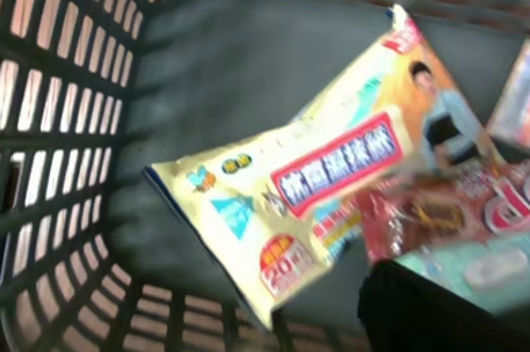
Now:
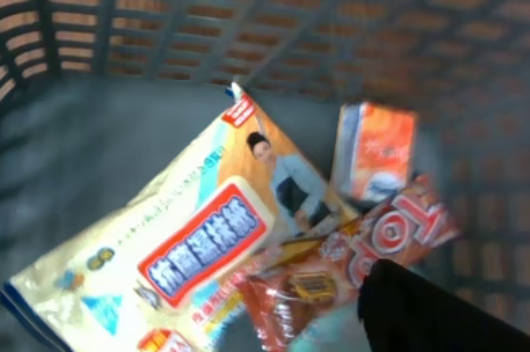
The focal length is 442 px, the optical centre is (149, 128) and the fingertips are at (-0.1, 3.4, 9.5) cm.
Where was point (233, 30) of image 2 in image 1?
out of view
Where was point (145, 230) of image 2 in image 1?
[289, 144]
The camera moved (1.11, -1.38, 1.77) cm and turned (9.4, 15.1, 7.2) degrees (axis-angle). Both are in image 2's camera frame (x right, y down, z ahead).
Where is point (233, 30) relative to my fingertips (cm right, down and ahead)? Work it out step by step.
In image 1: out of view, so can't triangulate
Depth by eye ≈ 24.8 cm
Right of the camera = (x - centre x) * depth / focal length = (233 - 149) * 24.8 / 442 = 4.7 cm
Down from the camera = (y - centre y) * depth / focal length = (30 - 128) * 24.8 / 442 = -5.5 cm
Offset = (right, down, depth) - fingertips = (4.7, -5.5, 24.8) - (-0.1, 3.4, 9.5) = (4.8, -8.9, 15.3) cm
Is that point where the fingertips would close? no
